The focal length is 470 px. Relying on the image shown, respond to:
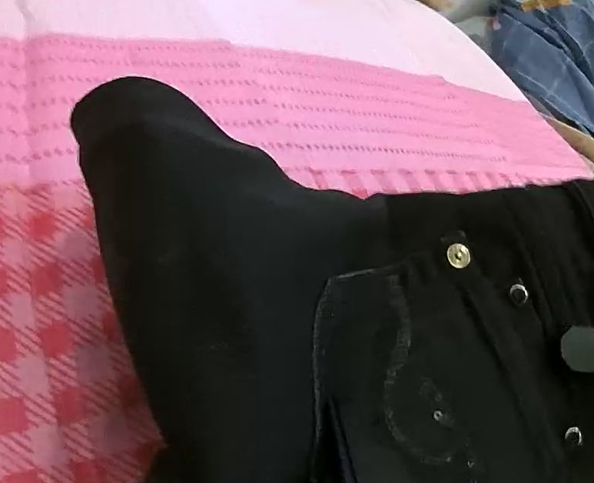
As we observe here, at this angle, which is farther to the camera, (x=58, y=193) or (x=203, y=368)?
(x=58, y=193)

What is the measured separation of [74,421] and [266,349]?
7.5cm

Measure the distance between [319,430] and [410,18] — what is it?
20.86 inches

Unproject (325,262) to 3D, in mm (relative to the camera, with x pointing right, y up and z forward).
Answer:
(8, -6, 130)

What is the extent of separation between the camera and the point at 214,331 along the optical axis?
9.6 centimetres

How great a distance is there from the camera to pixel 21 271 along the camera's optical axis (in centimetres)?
15.0

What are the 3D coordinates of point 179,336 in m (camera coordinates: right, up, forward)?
(-0.024, -0.019, 0.093)

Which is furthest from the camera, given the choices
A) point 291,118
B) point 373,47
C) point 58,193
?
point 373,47

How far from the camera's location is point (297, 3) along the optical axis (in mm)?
399

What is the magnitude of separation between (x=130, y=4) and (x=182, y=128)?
0.783 ft

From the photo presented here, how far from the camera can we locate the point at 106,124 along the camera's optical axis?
0.398 ft

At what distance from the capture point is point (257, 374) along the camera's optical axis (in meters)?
0.096

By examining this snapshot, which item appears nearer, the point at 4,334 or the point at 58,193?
the point at 4,334

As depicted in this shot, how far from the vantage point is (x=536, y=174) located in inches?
14.92

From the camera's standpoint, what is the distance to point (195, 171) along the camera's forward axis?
113 mm

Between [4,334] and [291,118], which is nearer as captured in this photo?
[4,334]

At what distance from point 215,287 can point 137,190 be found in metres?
0.031

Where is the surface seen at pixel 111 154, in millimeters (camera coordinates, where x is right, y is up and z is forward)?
(-48, 23, 115)

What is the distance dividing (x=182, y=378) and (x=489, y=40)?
898 millimetres

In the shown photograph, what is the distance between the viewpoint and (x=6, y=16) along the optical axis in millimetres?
237

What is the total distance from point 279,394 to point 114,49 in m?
0.237

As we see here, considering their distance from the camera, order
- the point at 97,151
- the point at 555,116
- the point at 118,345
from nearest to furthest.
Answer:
the point at 97,151 → the point at 118,345 → the point at 555,116

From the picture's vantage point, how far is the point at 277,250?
0.117 meters
